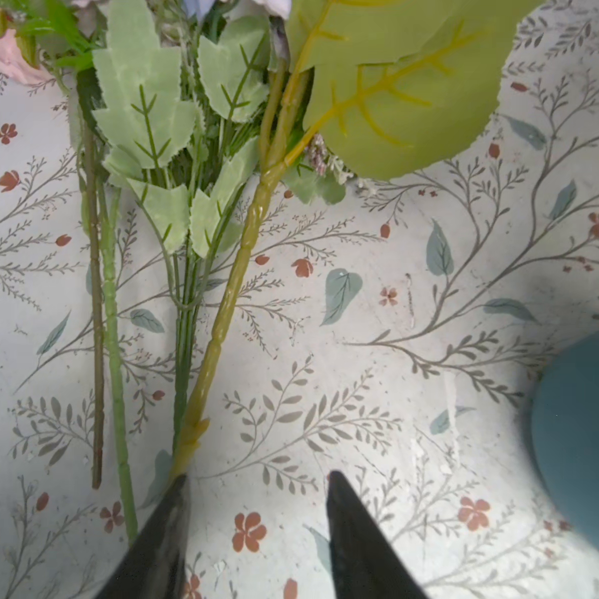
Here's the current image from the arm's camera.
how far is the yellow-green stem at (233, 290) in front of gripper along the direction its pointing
7.7 cm
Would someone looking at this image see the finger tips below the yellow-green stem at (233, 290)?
yes
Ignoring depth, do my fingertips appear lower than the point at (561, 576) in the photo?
no
